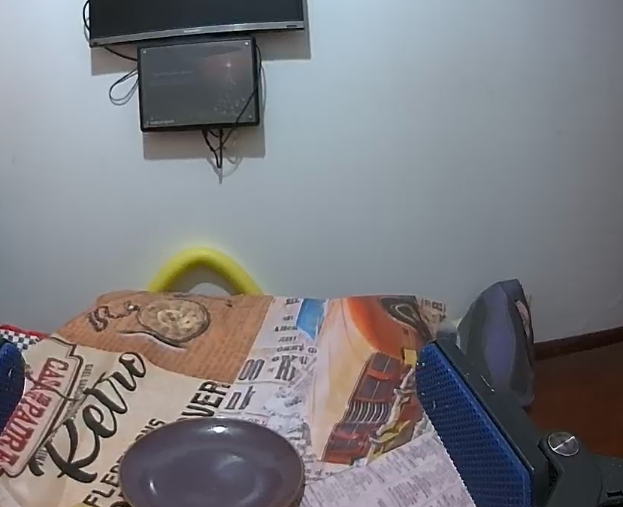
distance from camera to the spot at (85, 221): 1.51 meters
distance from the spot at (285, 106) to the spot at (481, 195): 0.77 meters
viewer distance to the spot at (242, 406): 0.61 meters
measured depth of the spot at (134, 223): 1.53 meters
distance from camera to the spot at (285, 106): 1.49 meters
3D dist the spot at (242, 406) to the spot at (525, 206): 1.44 meters
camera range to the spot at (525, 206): 1.65 meters
